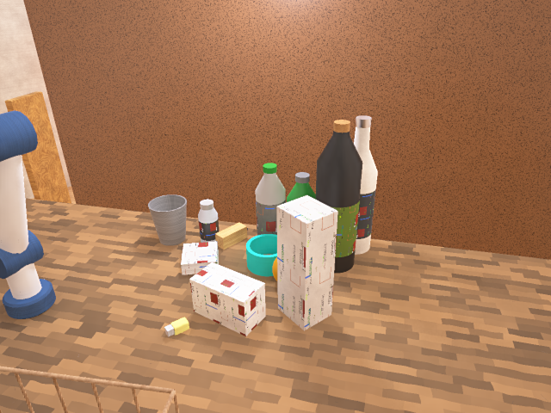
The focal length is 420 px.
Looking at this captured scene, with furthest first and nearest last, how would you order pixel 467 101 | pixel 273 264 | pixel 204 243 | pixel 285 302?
pixel 467 101
pixel 204 243
pixel 273 264
pixel 285 302

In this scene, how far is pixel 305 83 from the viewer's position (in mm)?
1218

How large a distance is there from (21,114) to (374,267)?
701mm

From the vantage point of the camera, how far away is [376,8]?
1.086 meters

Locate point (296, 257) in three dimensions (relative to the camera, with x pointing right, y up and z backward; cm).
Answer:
(3.4, -8.3, -68.6)

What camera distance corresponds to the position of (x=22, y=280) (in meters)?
0.754

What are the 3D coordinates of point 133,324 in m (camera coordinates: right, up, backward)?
(-0.254, -0.212, -0.755)

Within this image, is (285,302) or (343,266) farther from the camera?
(343,266)

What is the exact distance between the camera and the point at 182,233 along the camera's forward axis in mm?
986

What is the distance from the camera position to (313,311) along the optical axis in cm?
73.2

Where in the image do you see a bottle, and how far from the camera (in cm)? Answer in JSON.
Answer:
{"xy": [207, 221], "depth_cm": 95.3}

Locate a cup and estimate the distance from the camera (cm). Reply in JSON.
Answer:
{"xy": [170, 220], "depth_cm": 94.7}

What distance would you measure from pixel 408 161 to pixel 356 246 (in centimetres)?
43.6

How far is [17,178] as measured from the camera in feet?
2.120

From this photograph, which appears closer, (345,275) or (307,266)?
(307,266)

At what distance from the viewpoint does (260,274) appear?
87.7 cm

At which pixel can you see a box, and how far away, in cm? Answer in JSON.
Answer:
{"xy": [198, 256], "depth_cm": 89.4}

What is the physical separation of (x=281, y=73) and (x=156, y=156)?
0.531m

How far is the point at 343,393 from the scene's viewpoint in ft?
2.039

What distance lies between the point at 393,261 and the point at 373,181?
18.7 centimetres
